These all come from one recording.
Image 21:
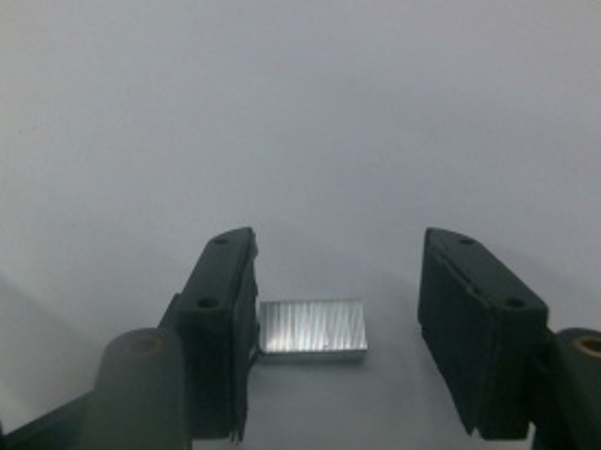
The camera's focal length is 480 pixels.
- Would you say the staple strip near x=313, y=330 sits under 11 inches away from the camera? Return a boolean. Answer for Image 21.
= True
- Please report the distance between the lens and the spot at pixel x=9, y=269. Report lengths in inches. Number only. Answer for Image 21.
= 4.8
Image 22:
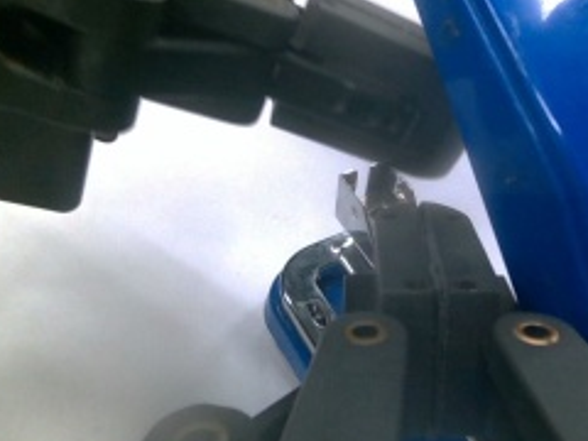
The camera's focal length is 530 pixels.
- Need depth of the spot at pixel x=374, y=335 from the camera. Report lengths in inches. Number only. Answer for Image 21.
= 4.5
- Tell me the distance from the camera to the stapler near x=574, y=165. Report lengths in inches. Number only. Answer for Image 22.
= 2.9
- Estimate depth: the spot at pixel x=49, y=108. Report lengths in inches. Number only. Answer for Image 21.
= 5.9
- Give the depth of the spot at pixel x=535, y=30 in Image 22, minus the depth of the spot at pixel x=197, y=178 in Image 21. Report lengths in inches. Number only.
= -2.3
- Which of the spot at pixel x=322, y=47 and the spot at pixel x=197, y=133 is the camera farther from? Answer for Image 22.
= spot at pixel x=197, y=133
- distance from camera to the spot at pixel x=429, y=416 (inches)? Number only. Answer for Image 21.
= 4.1
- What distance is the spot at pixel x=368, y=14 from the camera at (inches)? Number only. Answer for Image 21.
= 6.8
